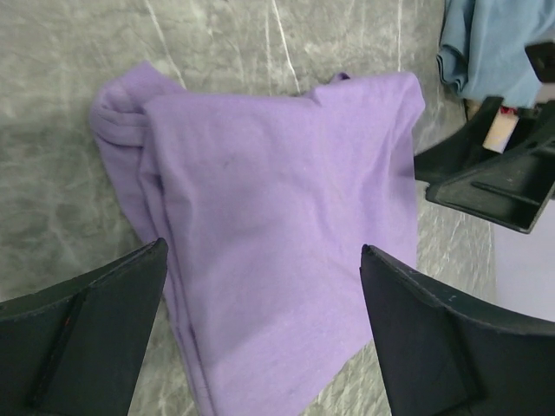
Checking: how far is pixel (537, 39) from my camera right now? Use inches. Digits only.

18.8

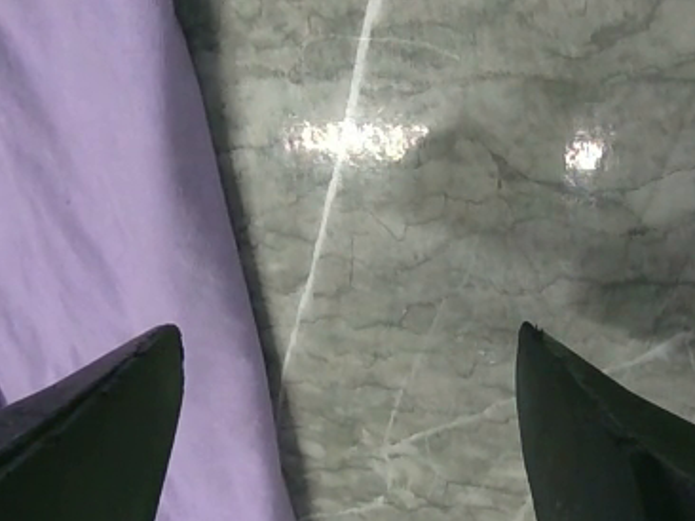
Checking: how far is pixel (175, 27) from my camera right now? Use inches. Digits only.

6.8

